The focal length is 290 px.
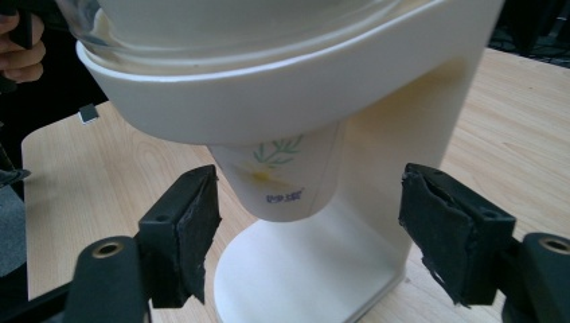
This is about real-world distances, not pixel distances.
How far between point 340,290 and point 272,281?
4.8cm

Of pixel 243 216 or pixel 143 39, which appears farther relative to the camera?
pixel 243 216

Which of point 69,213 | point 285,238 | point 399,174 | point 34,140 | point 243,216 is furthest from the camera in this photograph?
point 34,140

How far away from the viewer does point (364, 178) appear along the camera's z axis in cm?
17.2

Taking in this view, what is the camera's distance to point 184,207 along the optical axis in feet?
0.24

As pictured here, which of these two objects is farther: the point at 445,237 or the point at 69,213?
the point at 69,213

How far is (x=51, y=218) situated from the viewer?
28.8 centimetres

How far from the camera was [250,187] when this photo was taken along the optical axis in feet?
0.41

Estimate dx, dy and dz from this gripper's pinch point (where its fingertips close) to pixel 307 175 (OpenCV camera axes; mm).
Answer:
(0, -1, 8)

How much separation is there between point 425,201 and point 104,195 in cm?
31.7

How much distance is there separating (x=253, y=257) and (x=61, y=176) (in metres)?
0.26

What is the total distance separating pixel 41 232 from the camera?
27.7 cm

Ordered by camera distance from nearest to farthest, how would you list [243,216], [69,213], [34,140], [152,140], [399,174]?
[399,174], [243,216], [69,213], [152,140], [34,140]

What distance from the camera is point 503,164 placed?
26.9cm

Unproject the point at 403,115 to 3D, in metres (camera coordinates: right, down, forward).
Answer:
(0.053, -0.020, 0.129)

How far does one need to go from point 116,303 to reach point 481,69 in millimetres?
470

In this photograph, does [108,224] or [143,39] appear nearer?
[143,39]

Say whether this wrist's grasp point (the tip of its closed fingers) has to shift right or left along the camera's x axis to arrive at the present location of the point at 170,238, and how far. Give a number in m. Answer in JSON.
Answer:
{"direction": "left", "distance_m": 0.034}

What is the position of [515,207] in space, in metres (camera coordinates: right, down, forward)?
(0.188, 0.038, 0.236)

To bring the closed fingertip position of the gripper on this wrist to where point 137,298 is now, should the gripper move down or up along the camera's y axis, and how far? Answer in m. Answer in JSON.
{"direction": "down", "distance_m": 0.017}

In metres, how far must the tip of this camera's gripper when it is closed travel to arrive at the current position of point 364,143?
0.06

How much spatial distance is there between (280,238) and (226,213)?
0.06 m

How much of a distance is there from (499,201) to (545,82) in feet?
0.70

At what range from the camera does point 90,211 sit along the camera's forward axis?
288 millimetres

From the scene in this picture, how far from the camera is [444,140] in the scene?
13.1cm

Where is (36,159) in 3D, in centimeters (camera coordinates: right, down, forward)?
(-30.7, -0.2, 36.0)

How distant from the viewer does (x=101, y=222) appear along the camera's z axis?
0.907 feet
